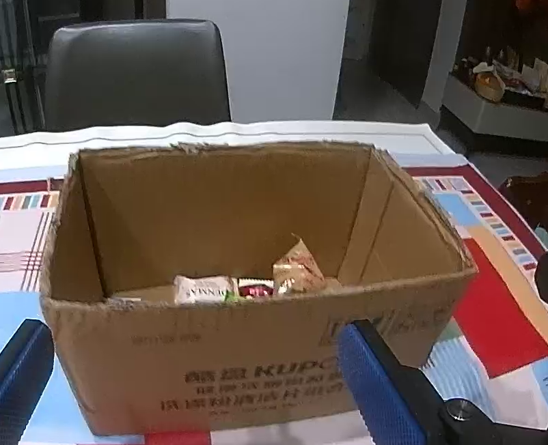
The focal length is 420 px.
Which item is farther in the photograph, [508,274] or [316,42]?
[316,42]

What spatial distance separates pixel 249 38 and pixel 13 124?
37.37 inches

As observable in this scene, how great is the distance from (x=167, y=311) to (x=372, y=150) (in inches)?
8.52

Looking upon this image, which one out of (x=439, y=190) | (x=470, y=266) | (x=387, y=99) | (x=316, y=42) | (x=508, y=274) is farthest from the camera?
(x=387, y=99)

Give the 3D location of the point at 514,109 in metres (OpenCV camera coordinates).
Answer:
(1.398, -0.613, 2.058)

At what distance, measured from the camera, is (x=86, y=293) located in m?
0.268

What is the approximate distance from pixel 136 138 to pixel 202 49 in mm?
320

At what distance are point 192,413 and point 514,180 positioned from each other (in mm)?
734

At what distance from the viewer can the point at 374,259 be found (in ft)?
1.128

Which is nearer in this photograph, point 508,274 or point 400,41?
point 508,274

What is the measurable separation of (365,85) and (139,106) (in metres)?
2.536

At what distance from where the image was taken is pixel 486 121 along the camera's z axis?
2.082m

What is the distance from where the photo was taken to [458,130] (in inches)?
93.08

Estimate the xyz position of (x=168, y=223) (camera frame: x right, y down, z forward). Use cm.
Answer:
(-8.3, 0.1, 32.3)

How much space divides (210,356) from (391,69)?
3.305 meters

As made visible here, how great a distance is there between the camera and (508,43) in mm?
2199

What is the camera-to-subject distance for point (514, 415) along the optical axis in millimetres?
307

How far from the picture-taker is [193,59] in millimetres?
802

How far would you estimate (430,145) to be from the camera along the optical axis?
69.1cm

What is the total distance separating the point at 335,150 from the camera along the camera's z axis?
31.9cm

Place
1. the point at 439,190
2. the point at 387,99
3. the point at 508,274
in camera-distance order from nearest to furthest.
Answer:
the point at 508,274
the point at 439,190
the point at 387,99

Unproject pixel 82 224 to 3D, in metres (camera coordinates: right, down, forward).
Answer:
(-0.135, 0.002, 0.276)

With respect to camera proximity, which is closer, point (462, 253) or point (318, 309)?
point (318, 309)
